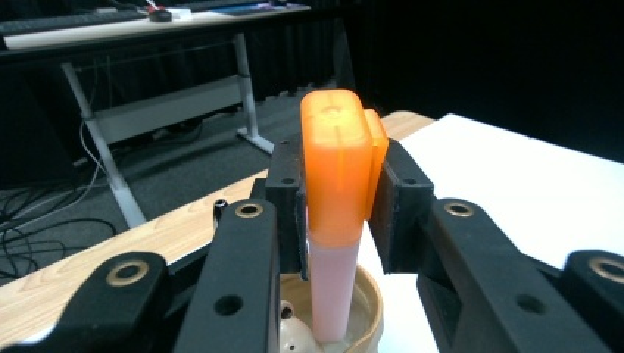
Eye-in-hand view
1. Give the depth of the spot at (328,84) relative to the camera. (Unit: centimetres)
269.3 centimetres
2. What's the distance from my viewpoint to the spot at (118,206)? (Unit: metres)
1.450 metres
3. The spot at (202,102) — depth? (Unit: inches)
65.1 inches
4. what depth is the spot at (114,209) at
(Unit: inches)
56.4 inches
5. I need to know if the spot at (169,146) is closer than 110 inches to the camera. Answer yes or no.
yes
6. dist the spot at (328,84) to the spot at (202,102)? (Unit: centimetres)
131.9 centimetres
